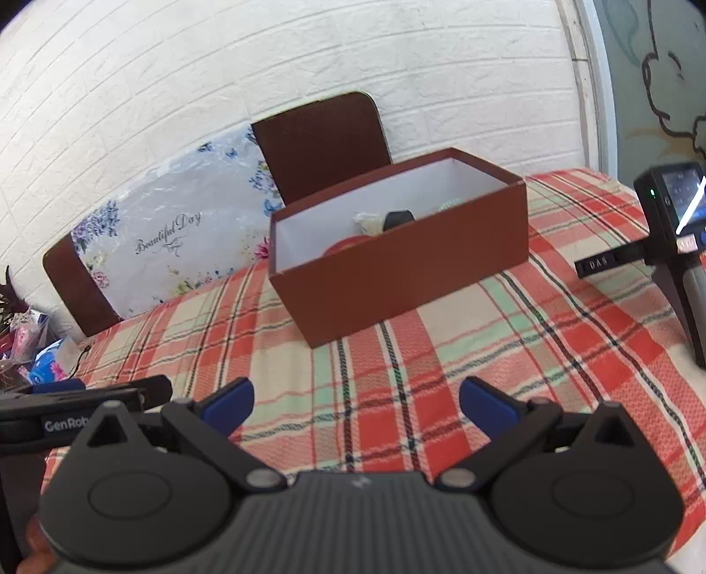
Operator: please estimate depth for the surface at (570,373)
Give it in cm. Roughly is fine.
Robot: roughly 22 centimetres
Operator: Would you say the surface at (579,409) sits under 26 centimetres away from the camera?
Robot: yes
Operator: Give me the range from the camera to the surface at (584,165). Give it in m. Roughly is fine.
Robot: roughly 0.58 metres
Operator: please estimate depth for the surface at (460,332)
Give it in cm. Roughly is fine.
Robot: roughly 30 centimetres
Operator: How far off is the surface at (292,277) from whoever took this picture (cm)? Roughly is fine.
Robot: roughly 30 centimetres
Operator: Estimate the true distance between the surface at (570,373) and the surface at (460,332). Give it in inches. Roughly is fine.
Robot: roughly 4 inches
